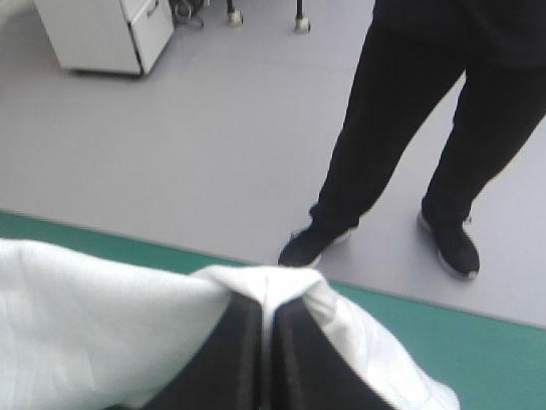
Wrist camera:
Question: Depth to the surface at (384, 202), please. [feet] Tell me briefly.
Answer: 5.2 feet or so.

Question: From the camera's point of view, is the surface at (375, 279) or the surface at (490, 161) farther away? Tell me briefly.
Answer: The surface at (375, 279), it's more distant.

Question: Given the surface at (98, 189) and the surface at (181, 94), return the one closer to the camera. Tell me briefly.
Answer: That would be the surface at (98, 189).

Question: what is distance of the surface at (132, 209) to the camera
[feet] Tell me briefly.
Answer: Somewhere near 5.3 feet.

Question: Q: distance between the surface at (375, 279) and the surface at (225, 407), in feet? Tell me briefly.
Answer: Close to 4.5 feet.

